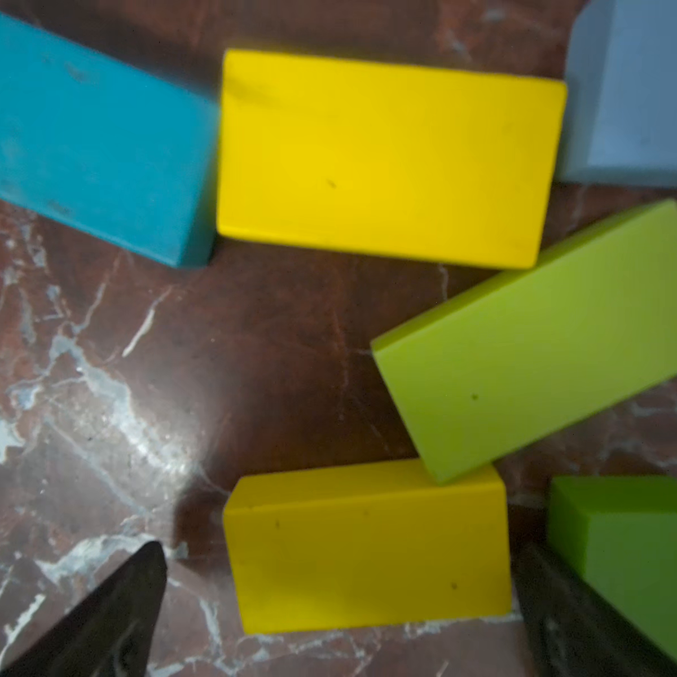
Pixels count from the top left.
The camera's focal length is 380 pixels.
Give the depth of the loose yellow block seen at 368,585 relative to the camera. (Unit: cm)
8.4 centimeters
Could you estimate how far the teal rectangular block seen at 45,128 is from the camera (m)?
0.071 meters
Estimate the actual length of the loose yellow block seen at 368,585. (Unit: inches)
2.4 inches
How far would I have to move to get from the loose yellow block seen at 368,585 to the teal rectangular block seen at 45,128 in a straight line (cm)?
10.8 centimeters
